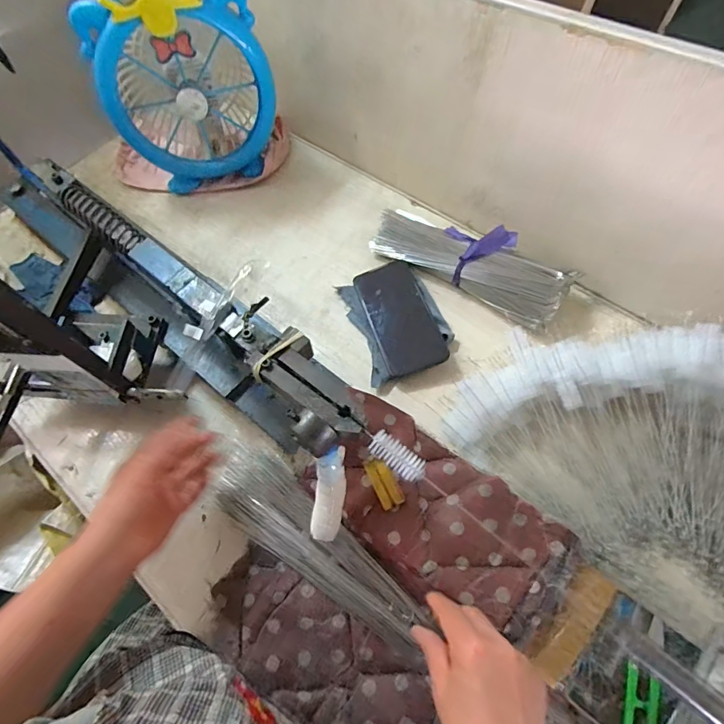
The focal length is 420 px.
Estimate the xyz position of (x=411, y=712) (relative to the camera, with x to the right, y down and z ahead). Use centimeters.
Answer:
(4.2, 30.5, 37.0)

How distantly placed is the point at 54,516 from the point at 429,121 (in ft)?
2.346

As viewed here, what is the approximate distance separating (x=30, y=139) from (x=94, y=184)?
42.6 centimetres

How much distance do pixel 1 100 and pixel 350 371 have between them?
3.090 feet

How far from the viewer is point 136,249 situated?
42.6cm

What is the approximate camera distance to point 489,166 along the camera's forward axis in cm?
54.3

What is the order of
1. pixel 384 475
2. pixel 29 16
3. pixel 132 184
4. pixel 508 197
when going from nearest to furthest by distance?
pixel 384 475, pixel 508 197, pixel 132 184, pixel 29 16

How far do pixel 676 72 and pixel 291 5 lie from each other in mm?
471

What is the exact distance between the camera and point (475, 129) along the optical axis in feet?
1.707

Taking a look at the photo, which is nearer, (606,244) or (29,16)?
(606,244)

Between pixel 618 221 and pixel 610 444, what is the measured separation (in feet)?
0.804

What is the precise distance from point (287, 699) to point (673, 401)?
479mm

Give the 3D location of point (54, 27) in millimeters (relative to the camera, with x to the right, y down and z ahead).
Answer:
(-602, -652, 812)

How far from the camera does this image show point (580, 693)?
34.8cm

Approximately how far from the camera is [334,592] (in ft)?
1.369

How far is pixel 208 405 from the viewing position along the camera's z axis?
1.722 feet

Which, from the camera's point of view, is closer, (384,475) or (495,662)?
(495,662)

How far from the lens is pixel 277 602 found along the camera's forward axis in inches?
16.27

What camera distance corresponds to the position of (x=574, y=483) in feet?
1.496

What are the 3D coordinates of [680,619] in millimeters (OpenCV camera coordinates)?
(303, 246, 415)

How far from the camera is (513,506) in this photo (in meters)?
0.396

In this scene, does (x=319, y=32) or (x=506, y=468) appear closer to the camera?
(x=506, y=468)

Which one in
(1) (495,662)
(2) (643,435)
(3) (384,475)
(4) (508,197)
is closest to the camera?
(1) (495,662)
